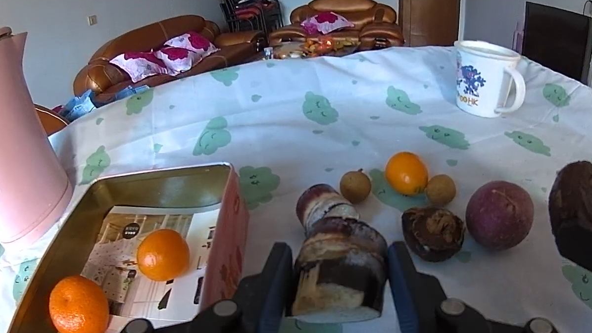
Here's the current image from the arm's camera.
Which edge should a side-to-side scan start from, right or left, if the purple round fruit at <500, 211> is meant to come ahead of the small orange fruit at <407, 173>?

Right.

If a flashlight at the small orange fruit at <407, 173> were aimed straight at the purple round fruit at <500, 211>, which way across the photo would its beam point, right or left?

Right.

